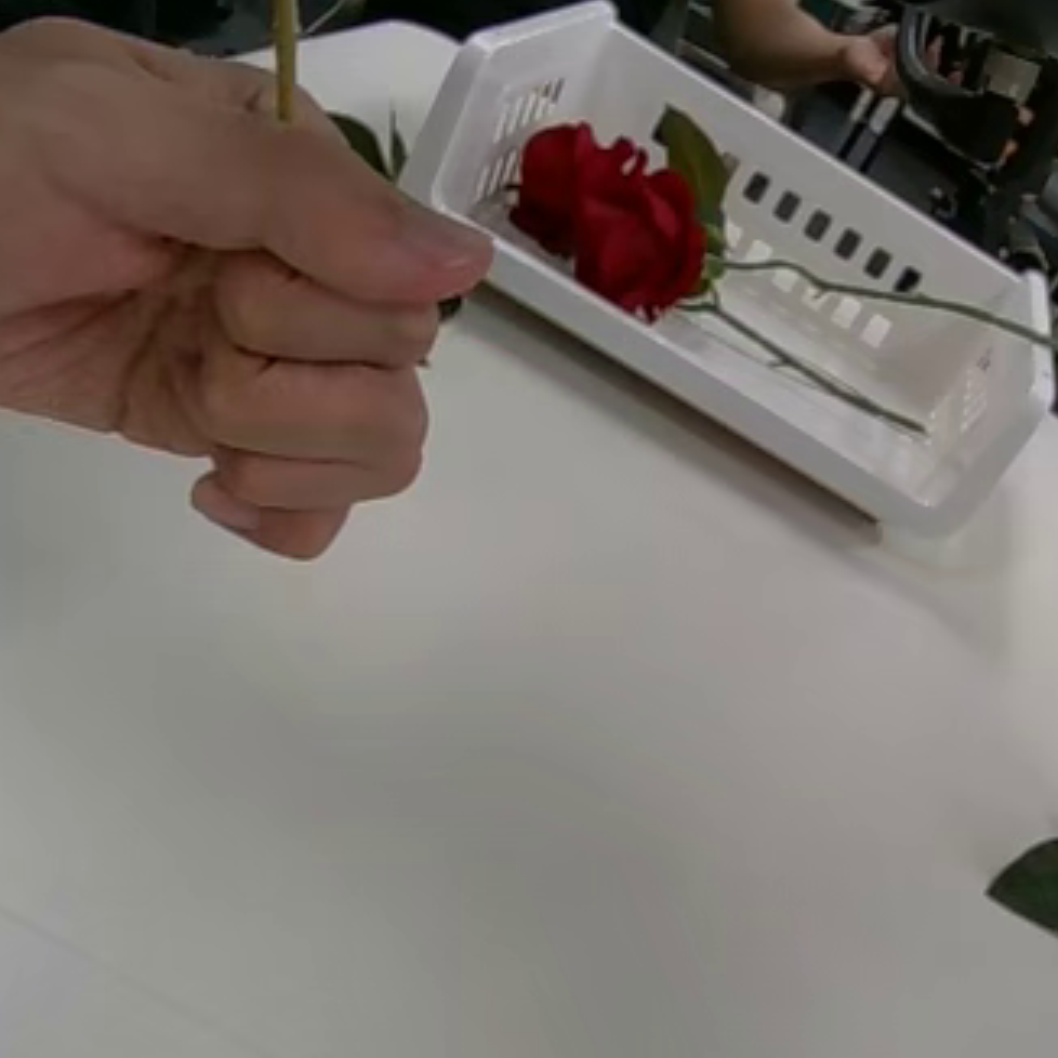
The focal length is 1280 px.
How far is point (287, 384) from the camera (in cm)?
24.7
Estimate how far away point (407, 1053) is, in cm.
35.6
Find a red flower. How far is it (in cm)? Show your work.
Position in the image: (640, 241)
Edges: (522, 159), (699, 273)
Size in pixels = sqrt((699 - 522)^2 + (273 - 159)^2) = 211 px
Actual size: about 12.6 cm
Distance from the camera = focal length * actual size / size in pixels = 1280 * 12.6 / 211 = 76.4 cm
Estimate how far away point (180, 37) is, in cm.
234.7
